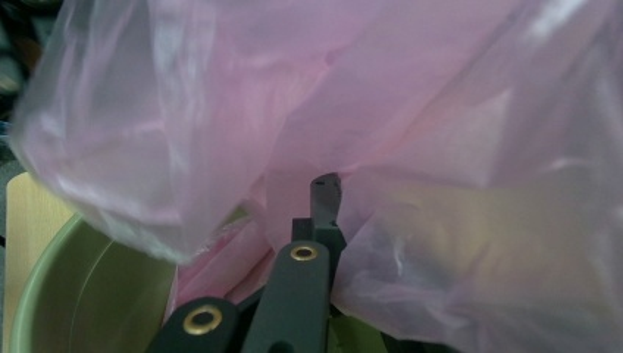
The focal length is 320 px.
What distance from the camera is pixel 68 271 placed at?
0.572 feet

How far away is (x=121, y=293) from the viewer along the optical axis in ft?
0.722

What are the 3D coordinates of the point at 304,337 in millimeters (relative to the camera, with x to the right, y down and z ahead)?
(-1, 24, 48)

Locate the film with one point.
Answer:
(410, 147)

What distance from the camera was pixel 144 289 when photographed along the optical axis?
244mm

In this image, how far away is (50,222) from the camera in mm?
424

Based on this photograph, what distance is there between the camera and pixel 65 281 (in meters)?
0.171

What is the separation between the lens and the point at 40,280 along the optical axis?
0.156 metres

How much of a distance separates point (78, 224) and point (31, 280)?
38 millimetres

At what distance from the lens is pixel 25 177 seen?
0.485m

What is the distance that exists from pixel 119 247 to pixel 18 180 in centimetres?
40.7

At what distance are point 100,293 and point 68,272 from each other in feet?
0.106

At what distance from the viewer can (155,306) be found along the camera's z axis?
0.256 metres

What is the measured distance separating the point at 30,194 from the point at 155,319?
358 millimetres

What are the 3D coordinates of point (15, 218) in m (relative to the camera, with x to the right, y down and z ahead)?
(-0.397, 0.056, 0.426)
